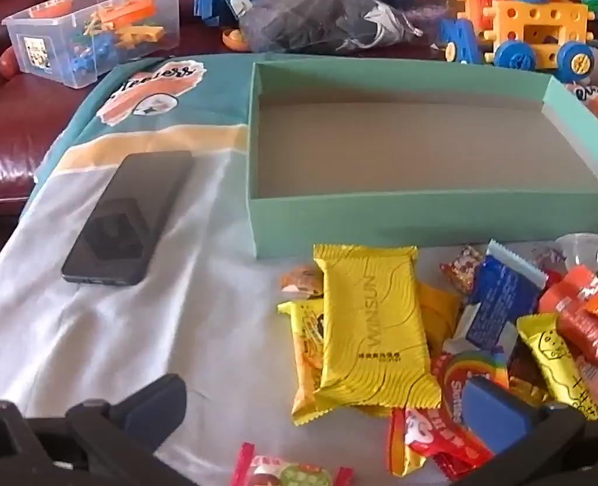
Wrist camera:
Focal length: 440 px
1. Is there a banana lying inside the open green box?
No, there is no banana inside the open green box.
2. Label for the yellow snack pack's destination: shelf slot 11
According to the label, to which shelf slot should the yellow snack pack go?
The yellow snack pack should go to shelf slot 11.
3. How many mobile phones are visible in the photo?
One phone
4. Which is nearest the camera out of the spot at pixel 594,430 and the big yellow pack at 372,330? Tell me briefly.
Should be the spot at pixel 594,430.
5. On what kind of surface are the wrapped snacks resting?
A cloth-covered surface
6. How far back from the lens is the empty teal box at 452,210? Tell me briefly.
About 30.8 cm from the camera.
